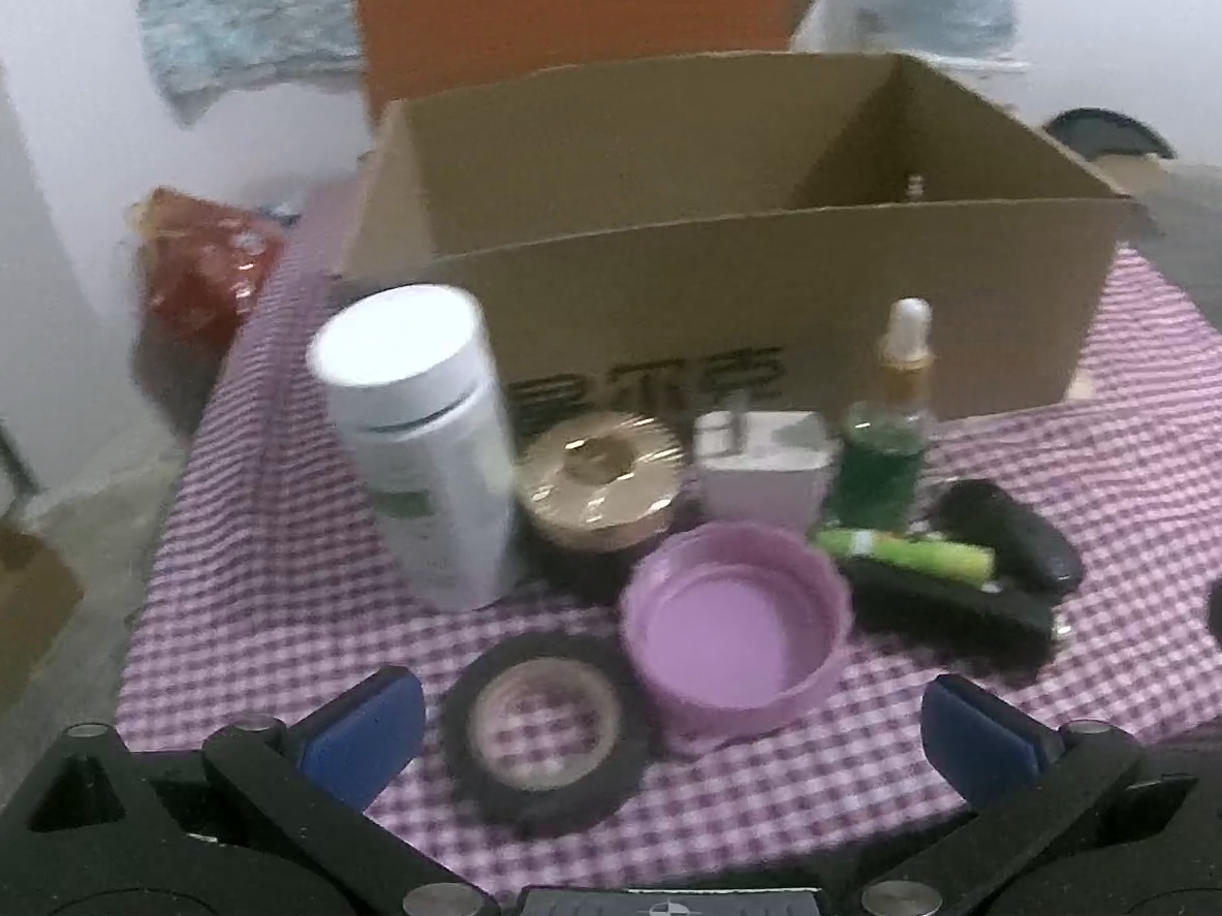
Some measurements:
[request] For the white jar to end up horizontally centred in the image, which way sideways does it need to move?
[reply] Right.
[request] Consider the white jar. Is the cardboard box at <667, 238> to its right or its left in the image?
[reply] Right.
[request] As the image shows it, is the small dropper bottle left or right of the tape roll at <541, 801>?
[reply] Right.
[request] In relation to the tape roll, is the purple lid right or left in the image?
[reply] Right.
[request] Is the small dropper bottle too wide to go between the gripper's fingers at their full opening of 0.068 metres? (yes/no)
[reply] No.
